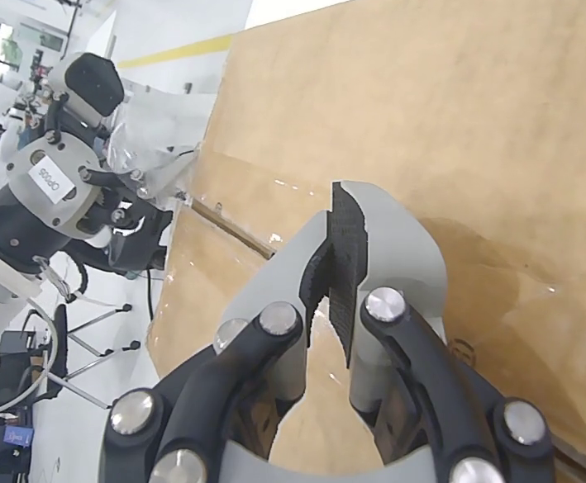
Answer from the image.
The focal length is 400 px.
**Is the point at (562,381) nearer to the camera than the point at (21,453), or the other way round?
Options: the point at (21,453) | the point at (562,381)**
the point at (562,381)

**What distance is the point at (14,32) from the camera at?
Options: 3454 mm | 7554 mm | 5108 mm**
5108 mm

**Estimate depth: the point at (91,354).
Options: 6296 mm | 4379 mm | 3045 mm**
3045 mm

**what is distance of the point at (411,97) to the camera
Options: 124 mm | 202 mm**
124 mm

**Guess how far the point at (337,259) is from the lens.
Options: 72 mm | 179 mm | 113 mm**
113 mm

**Please report the distance between the lens and the point at (276,238).
Options: 414 mm | 645 mm | 265 mm | 170 mm**
170 mm

